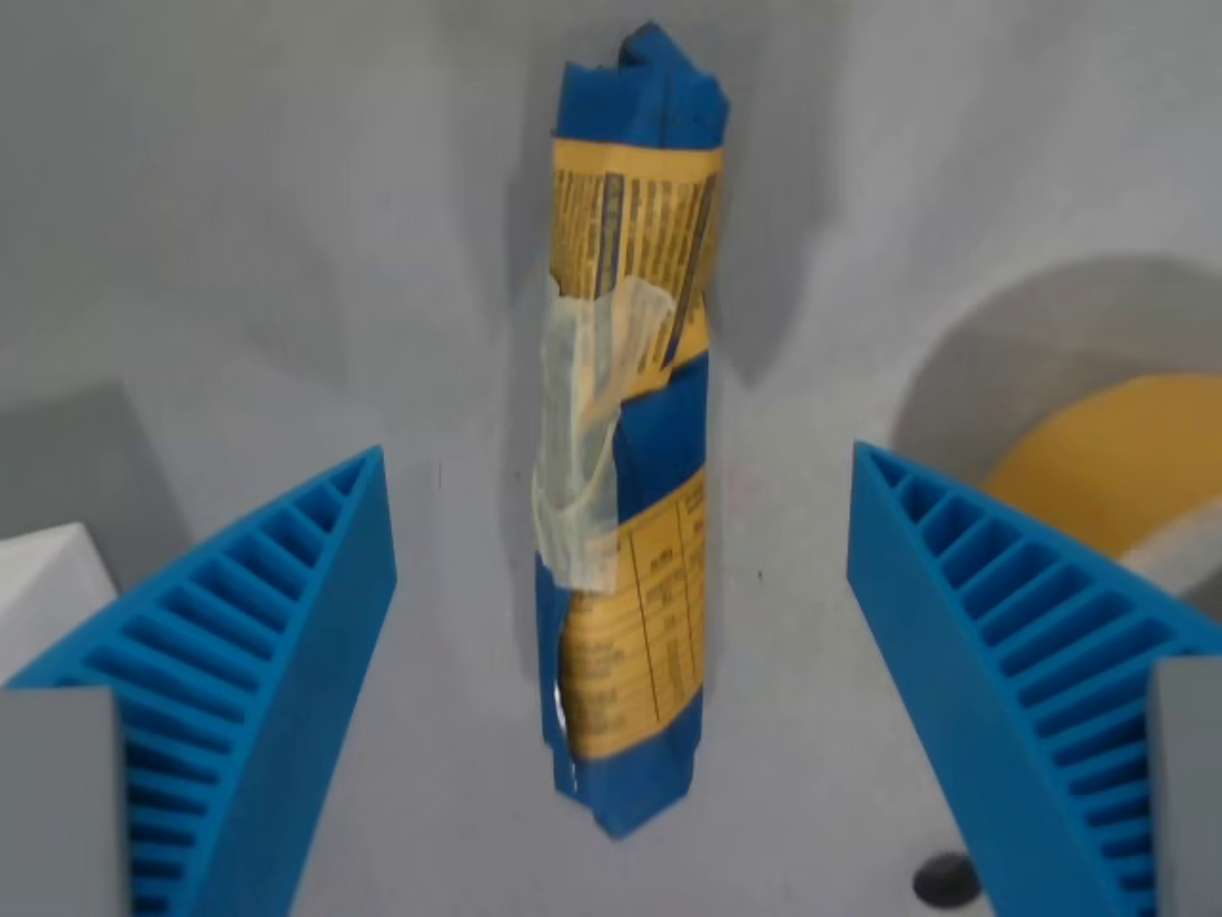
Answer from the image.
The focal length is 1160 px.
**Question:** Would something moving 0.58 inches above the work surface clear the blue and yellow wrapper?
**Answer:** No

